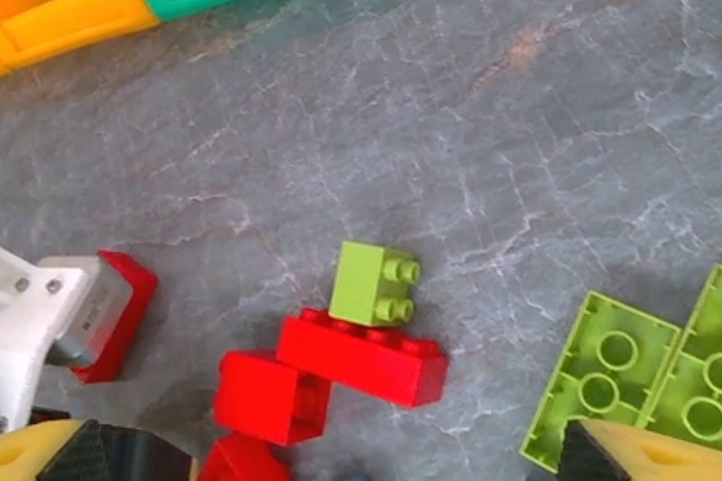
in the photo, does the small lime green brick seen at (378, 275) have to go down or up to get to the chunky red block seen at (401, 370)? down
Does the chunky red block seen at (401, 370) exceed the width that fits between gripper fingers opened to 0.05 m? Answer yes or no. No
